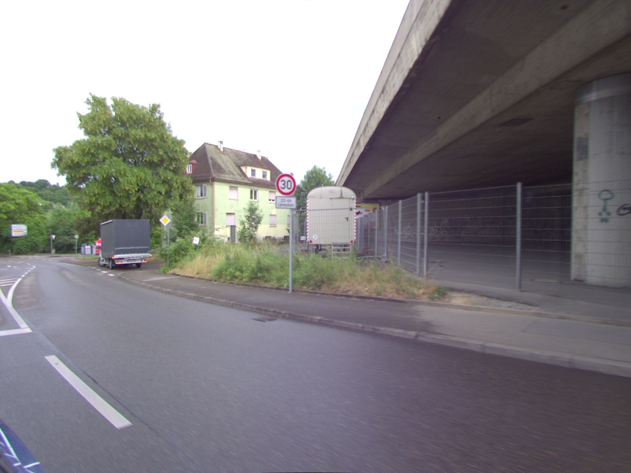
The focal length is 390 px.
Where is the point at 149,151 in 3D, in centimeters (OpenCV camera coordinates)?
(-1403, -700, 3307)

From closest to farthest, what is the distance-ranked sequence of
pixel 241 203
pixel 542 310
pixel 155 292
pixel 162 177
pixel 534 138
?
pixel 542 310 < pixel 155 292 < pixel 534 138 < pixel 162 177 < pixel 241 203

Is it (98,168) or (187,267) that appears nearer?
(187,267)

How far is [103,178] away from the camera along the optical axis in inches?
1166

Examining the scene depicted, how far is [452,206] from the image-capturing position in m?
39.6

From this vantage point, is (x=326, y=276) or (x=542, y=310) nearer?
(x=542, y=310)

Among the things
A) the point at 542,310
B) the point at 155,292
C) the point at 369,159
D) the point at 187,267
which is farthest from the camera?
the point at 369,159

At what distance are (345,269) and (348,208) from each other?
174 inches

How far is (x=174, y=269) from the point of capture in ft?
63.0

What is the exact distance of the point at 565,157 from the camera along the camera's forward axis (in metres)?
18.9

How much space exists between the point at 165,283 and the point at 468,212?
32143 mm

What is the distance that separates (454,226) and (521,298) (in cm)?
3369

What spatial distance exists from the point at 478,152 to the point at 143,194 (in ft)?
82.3

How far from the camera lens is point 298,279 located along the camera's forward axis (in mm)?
10990

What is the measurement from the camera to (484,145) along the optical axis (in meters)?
15.6

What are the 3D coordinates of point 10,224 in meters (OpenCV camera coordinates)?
(-48.74, -1.94, 62.37)

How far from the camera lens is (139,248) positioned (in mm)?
26253

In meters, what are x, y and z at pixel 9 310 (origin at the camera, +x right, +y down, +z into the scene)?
(-7.32, 1.73, 9.35)

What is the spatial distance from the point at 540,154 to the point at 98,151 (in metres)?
30.1

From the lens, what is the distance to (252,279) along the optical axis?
507 inches

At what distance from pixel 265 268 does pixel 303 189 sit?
129 feet

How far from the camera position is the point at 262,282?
40.4ft

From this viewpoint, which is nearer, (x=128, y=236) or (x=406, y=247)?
(x=406, y=247)
